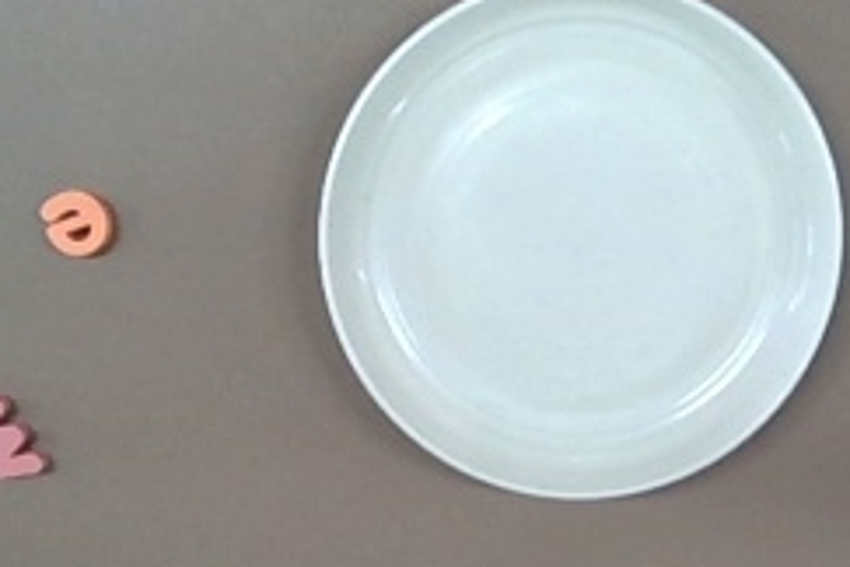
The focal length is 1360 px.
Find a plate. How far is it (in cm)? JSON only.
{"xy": [578, 225], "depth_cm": 53.2}
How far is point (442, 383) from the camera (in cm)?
54.3
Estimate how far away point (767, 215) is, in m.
0.523
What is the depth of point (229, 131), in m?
0.533
